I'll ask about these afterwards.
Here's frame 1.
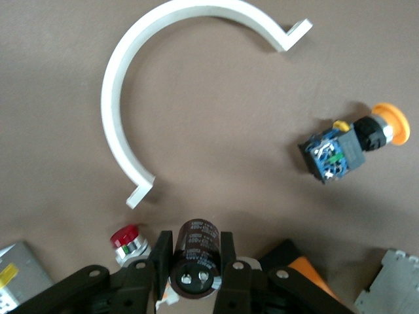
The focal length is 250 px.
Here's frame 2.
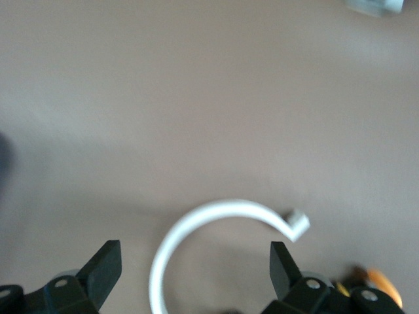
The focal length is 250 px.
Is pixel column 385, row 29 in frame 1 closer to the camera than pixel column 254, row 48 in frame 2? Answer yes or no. yes
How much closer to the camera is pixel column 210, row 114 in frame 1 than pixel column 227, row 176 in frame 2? 5.3 cm
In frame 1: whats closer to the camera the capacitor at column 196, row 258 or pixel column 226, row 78 the capacitor at column 196, row 258
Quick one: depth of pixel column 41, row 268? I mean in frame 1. approximately 23.2 cm
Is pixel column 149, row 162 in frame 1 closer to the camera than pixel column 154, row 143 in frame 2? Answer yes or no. yes
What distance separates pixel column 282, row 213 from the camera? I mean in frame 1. approximately 23.8 cm
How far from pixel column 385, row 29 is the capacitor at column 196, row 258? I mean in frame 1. approximately 23.2 cm
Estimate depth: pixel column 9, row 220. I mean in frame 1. approximately 22.2 cm
